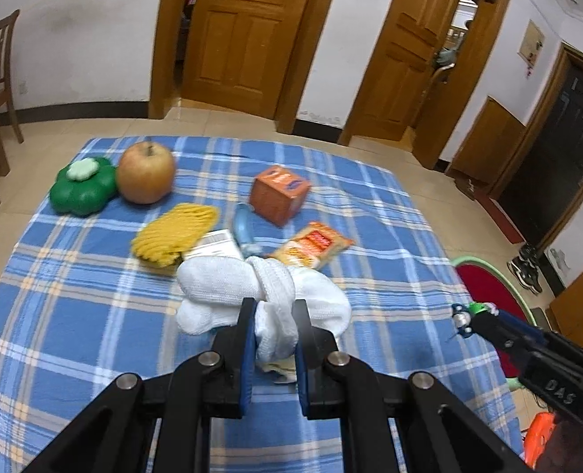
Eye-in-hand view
When the point at (87,49) and the point at (121,321) are compared by distance to the camera, the closer is the point at (121,321).
When the point at (394,118) and the point at (323,265) are compared by distance to the camera, the closer is the point at (323,265).
When the point at (208,239) and the point at (226,115) are compared by distance to the camera, the closer is the point at (208,239).
The point at (416,34) lies at roughly 156.0 cm from the camera.
As the crow flies, the point at (121,321) to the point at (416,34) is 244.4 cm.
The point at (323,265) lies at a distance from the point at (87,49) of about 192.4 cm.
